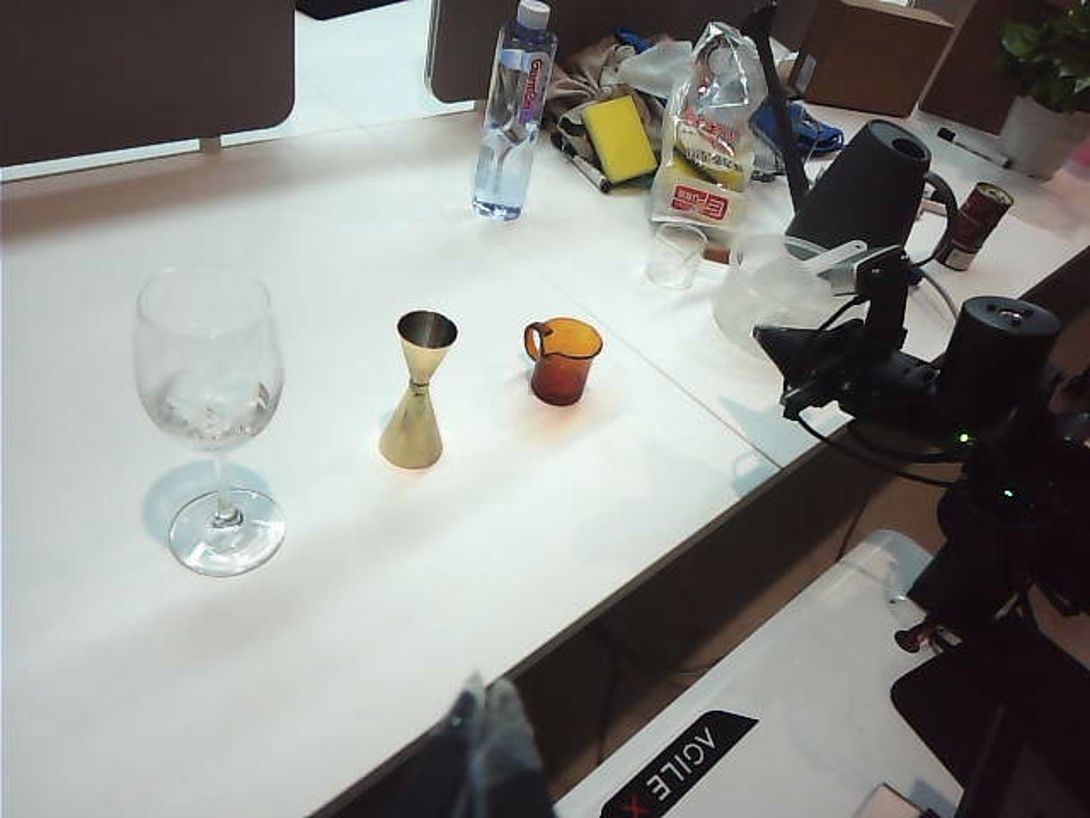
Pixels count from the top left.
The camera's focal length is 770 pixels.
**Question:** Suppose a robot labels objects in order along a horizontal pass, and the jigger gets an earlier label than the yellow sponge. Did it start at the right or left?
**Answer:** left

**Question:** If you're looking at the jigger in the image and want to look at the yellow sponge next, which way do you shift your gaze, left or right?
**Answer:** right

